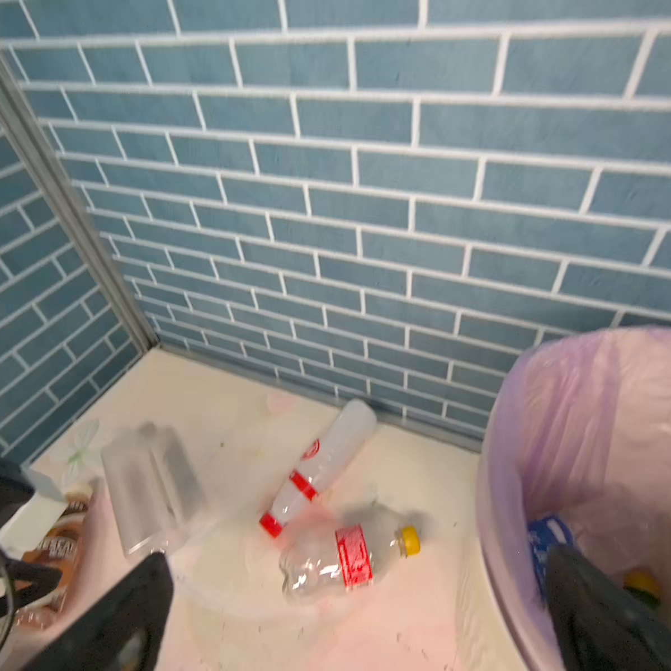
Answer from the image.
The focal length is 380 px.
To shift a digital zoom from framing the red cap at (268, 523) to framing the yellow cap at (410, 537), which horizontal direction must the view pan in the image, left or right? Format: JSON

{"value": "right"}

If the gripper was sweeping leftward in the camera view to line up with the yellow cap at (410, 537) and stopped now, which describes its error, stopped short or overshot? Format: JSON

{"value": "overshot"}

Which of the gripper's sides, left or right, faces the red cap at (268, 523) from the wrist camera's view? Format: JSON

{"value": "left"}

